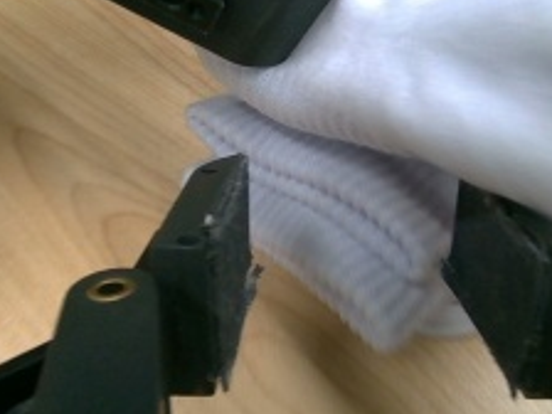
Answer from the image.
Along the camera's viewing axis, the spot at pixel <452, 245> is 9.5 cm out.
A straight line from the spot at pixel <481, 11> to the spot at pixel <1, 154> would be 14.4 cm long.
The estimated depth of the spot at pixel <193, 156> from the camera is 16.0 cm.
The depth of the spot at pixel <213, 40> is 10.4 cm.
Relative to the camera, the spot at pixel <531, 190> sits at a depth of 6.9 cm.
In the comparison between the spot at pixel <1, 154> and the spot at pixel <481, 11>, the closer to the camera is the spot at pixel <481, 11>.
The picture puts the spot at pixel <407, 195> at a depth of 11.3 cm.
